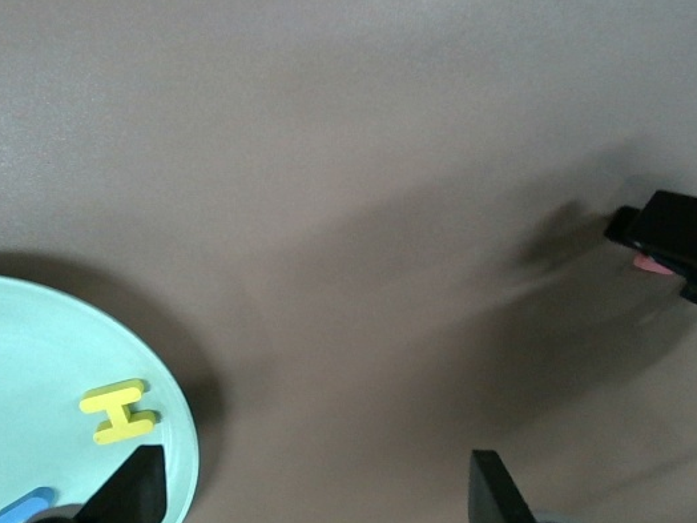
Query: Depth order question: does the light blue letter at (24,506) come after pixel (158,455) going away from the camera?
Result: Yes.
